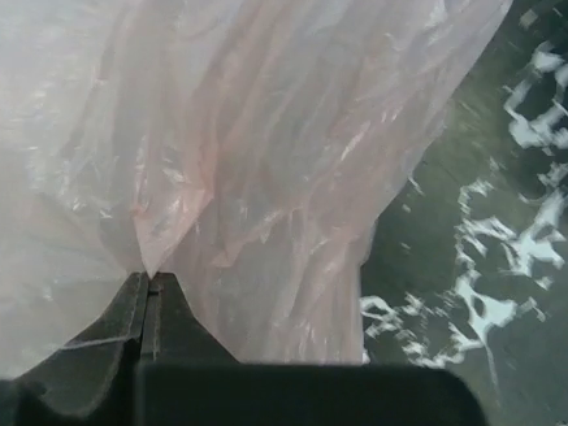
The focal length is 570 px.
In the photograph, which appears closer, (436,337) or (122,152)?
(122,152)

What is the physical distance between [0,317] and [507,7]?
0.267 meters

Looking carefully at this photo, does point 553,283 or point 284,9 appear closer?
point 284,9

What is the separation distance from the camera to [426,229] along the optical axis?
28.0 centimetres

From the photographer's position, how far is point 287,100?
0.820 feet

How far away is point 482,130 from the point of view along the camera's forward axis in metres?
0.271

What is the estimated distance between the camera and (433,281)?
28.2 cm

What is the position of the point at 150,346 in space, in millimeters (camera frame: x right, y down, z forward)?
(-22, 22, 91)

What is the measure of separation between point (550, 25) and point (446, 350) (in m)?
0.151

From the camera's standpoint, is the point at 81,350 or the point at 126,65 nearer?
the point at 81,350

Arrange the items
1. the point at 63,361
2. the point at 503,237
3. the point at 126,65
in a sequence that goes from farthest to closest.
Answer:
1. the point at 503,237
2. the point at 126,65
3. the point at 63,361

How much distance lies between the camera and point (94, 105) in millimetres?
246

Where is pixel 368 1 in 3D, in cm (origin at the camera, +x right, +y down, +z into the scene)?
(3.4, -8.9, 24.9)

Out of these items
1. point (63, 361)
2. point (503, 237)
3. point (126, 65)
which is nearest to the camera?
point (63, 361)

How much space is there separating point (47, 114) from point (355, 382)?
0.246 m

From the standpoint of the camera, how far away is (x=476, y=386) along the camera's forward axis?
0.939 ft

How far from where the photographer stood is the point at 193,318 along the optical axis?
105 mm

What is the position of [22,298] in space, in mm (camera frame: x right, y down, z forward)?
(-123, 40, 248)

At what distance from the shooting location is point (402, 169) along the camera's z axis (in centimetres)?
27.3

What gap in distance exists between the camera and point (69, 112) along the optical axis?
246 millimetres

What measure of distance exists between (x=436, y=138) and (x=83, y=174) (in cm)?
16.1

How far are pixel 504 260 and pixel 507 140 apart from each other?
0.054 m

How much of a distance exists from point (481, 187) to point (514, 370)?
0.286 feet
